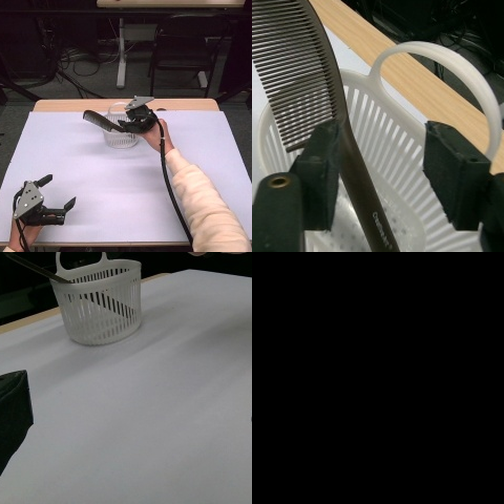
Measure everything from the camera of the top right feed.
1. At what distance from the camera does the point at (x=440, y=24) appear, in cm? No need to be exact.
155 centimeters.
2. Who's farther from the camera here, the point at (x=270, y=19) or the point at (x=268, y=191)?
The point at (x=270, y=19).
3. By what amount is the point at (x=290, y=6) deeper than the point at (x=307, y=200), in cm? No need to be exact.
7 centimeters.
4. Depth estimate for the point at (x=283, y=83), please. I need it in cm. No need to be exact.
13 centimeters.
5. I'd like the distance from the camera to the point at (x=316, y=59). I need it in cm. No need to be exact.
15 centimeters.
